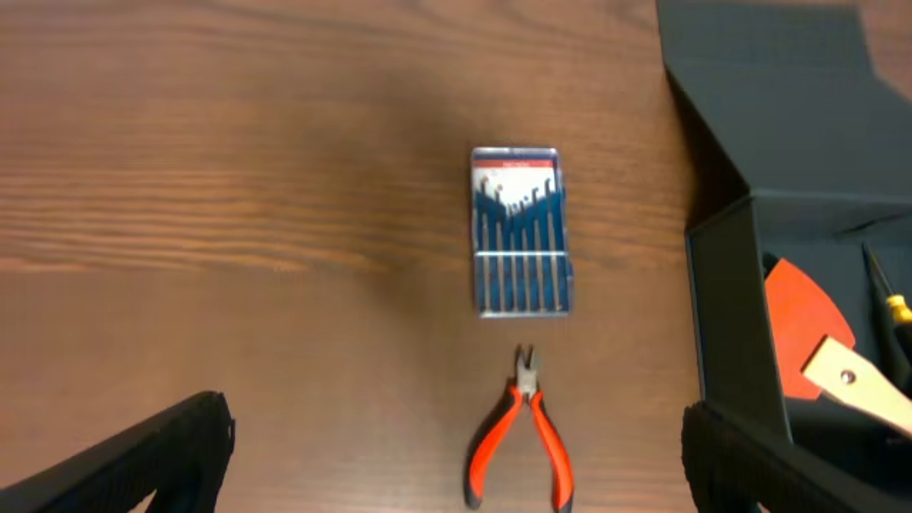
Question: How far is the screwdriver at (878,278) from where the picture was taken in millimeters?
Answer: 362 mm.

Question: State whether the screwdriver at (878,278) appears left or right of the gripper.
Answer: Right.

